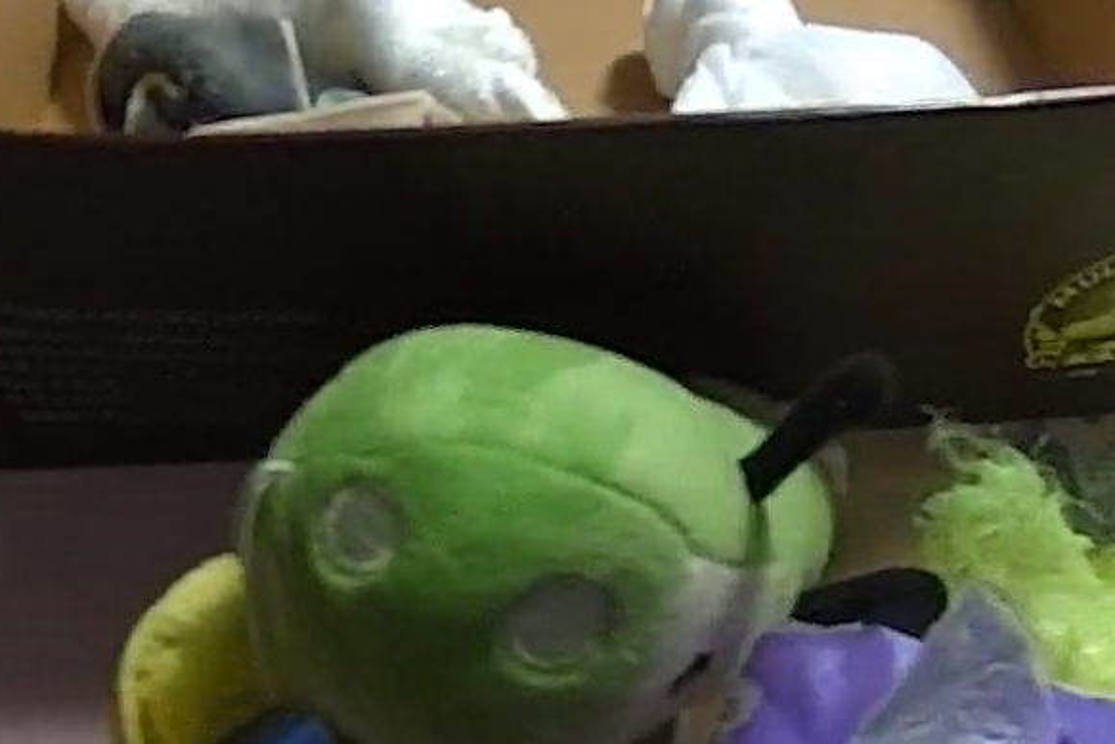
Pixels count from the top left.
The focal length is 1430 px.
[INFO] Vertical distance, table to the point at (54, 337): 0.054 meters
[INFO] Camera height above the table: 0.275 meters
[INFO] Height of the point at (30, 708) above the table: 0.000 meters
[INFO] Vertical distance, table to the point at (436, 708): 0.082 meters
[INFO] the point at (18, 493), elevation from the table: 0.000 meters
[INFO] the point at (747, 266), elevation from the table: 0.070 meters
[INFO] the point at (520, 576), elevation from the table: 0.100 meters
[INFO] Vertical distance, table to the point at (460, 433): 0.108 meters
